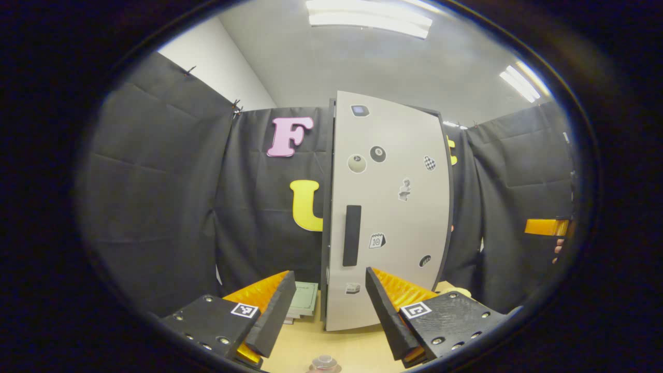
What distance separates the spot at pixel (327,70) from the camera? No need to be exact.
roughly 172 centimeters
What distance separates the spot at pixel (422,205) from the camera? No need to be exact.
roughly 45 centimeters
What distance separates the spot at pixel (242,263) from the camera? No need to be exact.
roughly 83 centimeters
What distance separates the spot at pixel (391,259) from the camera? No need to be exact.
roughly 42 centimeters
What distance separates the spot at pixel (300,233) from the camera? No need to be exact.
roughly 89 centimeters
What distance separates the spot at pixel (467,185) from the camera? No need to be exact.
roughly 95 centimeters
